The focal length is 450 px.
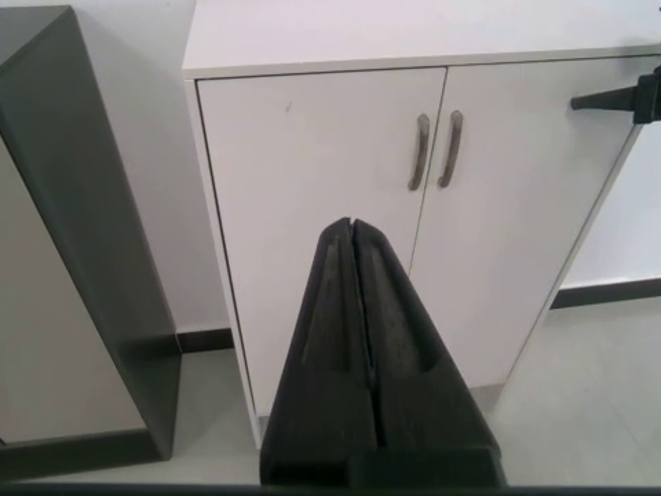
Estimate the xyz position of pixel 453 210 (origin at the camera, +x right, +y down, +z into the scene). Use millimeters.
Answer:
(150, -46, 567)

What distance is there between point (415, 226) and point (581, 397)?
0.76 metres

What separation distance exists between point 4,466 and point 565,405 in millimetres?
1155

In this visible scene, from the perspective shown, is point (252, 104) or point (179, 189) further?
point (179, 189)

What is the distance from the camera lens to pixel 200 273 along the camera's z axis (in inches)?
36.55

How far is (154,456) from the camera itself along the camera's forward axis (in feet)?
2.81

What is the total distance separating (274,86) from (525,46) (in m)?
0.25

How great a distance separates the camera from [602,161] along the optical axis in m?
0.56

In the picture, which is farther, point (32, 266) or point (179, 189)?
point (179, 189)

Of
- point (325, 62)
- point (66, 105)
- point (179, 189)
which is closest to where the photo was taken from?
point (325, 62)

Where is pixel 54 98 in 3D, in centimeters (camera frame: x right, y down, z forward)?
(-31.8, -17.2, 51.1)

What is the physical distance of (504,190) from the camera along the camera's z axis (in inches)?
22.13

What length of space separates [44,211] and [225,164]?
0.659 feet

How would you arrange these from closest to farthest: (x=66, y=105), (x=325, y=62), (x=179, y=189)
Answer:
(x=325, y=62)
(x=66, y=105)
(x=179, y=189)

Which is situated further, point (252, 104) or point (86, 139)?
point (86, 139)

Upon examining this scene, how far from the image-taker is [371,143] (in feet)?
1.58

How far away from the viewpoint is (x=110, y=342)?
0.62 meters

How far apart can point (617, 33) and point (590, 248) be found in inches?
29.66

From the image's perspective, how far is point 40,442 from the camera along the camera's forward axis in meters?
0.76

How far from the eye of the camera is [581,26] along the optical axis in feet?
1.68

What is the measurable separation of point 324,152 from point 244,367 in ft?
1.24

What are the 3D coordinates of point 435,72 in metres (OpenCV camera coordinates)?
(0.100, -0.169, 0.444)

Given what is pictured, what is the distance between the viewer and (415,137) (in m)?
0.49
